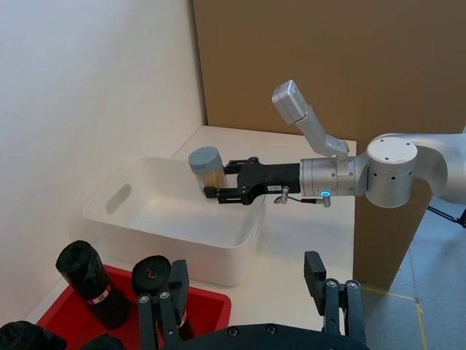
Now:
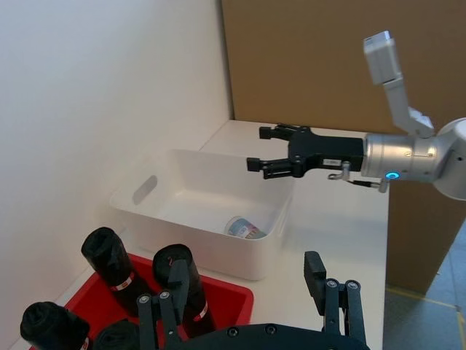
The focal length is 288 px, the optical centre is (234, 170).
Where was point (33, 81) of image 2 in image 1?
out of view
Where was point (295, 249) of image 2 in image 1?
[268, 254]
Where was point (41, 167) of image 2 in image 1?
[9, 180]
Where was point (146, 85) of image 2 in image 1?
[119, 94]
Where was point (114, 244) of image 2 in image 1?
[91, 257]
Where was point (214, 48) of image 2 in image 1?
[186, 56]
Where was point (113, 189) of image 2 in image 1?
[86, 200]
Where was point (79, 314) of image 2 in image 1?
[55, 332]
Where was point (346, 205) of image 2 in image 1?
[316, 209]
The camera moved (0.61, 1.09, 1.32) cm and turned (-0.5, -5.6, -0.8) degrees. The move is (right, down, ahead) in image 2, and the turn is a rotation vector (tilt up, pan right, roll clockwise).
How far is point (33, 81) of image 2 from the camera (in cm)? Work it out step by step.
Same point in image 1: out of view, so can't triangulate
Depth by eye ≈ 39.6 cm
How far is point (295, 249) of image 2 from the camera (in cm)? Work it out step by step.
Same point in image 1: (268, 254)
Lens distortion: small
Without the rotation = (268, 254) rotated by (0.5, 5.6, 0.8) degrees = (296, 253)
Parallax in y = 253 − 249 = 4 px, too small to triangulate
Depth by eye ≈ 51.1 cm
